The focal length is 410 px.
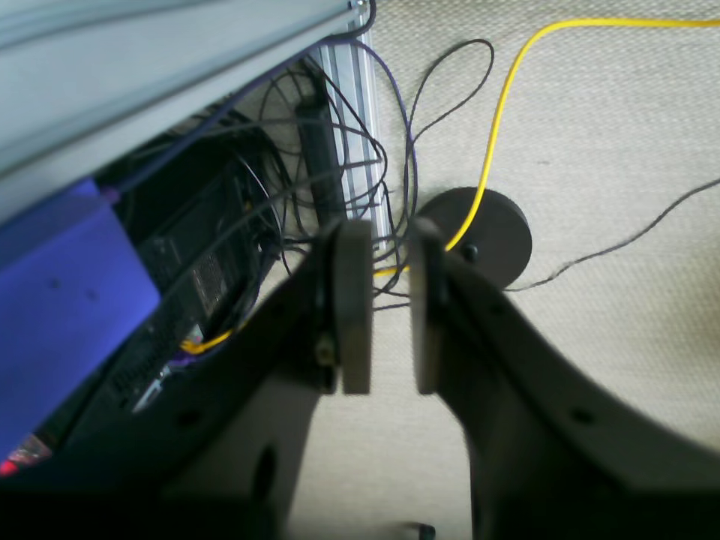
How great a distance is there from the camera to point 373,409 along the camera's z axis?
111.4 centimetres

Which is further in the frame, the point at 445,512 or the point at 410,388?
the point at 445,512

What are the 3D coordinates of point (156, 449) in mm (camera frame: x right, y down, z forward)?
(-26, 23, 54)

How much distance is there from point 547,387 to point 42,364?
128 millimetres

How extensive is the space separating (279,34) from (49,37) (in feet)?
0.622

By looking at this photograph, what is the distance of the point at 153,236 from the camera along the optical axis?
480 millimetres

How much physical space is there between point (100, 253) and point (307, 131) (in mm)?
570

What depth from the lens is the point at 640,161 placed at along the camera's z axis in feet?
1.965

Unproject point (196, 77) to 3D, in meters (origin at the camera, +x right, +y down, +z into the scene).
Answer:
(-0.079, -0.094, 0.207)

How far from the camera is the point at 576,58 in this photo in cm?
53.5

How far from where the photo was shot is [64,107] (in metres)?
0.141

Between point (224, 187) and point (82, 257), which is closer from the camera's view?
point (82, 257)

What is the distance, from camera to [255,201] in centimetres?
68.7

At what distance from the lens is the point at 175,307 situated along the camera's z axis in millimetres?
539

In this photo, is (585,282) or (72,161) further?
(585,282)

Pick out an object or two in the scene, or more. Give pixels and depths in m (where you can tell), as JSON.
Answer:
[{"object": "aluminium frame rail", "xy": [95, 68], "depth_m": 0.151}, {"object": "black round disc", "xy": [499, 225], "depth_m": 0.693}, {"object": "yellow cable", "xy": [499, 112]}]

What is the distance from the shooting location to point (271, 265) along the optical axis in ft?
2.541

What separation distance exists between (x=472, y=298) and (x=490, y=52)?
0.578 m
